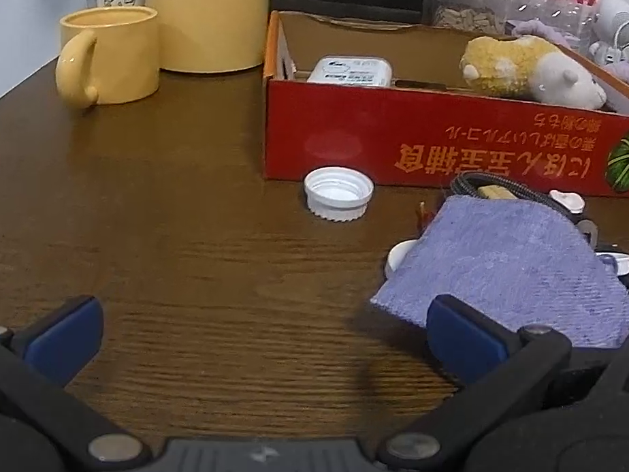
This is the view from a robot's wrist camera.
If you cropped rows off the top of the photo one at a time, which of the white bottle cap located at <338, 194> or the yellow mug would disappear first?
The yellow mug
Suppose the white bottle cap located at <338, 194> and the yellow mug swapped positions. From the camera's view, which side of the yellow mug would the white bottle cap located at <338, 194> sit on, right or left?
Left
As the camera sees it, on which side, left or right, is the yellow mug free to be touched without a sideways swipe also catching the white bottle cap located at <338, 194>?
Left
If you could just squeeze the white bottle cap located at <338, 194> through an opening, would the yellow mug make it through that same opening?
No
